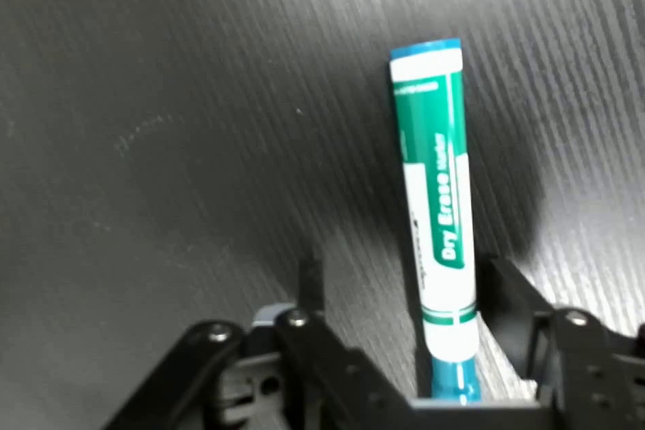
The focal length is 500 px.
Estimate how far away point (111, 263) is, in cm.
17.8
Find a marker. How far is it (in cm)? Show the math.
Location: (439, 213)
Endpoints: (410, 224), (471, 219)
Apparent span = sqrt((471 - 410)^2 + (224 - 219)^2) = 61 px
Actual span ≈ 1.8 cm
Depth = focal length * actual span / apparent span = 500 * 1.8 / 61 = 14.8 cm
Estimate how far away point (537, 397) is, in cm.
11.7
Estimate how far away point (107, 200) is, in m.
0.171
